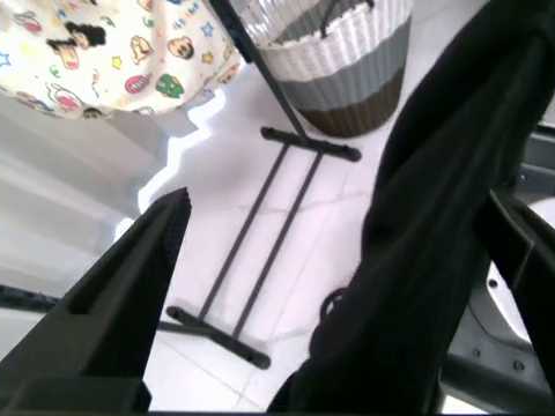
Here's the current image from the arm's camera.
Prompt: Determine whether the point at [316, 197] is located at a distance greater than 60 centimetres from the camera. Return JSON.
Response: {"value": true}

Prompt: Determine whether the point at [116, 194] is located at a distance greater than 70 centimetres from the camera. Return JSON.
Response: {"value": true}

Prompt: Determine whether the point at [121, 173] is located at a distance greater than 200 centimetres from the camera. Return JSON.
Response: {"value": false}

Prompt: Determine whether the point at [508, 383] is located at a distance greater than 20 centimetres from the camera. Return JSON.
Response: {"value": true}

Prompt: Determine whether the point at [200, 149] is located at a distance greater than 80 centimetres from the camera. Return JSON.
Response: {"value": true}

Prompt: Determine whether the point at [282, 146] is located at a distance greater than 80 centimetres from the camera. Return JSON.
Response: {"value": true}

